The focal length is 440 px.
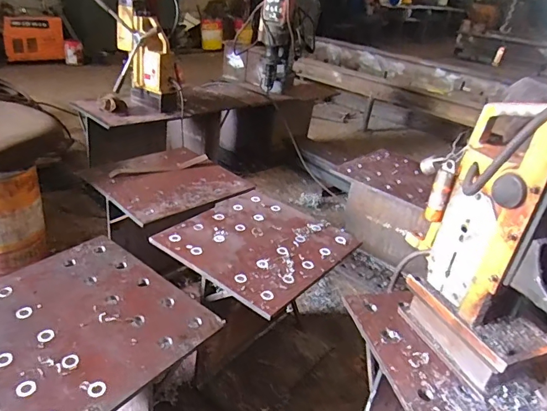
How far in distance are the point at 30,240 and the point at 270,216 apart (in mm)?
840

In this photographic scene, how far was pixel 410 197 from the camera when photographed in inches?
59.37

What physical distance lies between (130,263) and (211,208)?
1.088ft

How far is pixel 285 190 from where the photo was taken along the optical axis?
7.748 feet

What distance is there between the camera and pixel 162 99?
1.985 meters

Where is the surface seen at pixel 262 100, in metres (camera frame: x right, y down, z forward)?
(-0.060, -0.572, 2.385)

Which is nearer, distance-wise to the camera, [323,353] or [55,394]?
[55,394]

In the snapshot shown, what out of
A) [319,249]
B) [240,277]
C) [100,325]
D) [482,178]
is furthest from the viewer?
[319,249]

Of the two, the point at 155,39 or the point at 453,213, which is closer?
the point at 453,213

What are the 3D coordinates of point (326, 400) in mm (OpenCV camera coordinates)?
(138, 512, 1162)

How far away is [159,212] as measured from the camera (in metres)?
1.189

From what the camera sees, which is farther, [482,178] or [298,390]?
[298,390]

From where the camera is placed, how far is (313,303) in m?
1.559

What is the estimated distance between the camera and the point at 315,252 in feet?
3.614

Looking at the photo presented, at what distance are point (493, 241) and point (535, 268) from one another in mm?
71

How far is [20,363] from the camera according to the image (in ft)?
2.304

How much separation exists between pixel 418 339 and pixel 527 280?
0.810 feet

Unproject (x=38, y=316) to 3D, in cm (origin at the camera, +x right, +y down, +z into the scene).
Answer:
(-44.5, 21.0, 79.7)

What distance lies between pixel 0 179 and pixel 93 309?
0.702 meters

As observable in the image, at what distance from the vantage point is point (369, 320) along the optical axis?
910 mm

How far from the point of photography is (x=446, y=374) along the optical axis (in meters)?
0.803

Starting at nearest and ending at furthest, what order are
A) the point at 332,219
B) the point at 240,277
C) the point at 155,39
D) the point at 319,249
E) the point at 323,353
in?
the point at 240,277 → the point at 319,249 → the point at 323,353 → the point at 155,39 → the point at 332,219

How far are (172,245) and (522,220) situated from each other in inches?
28.55
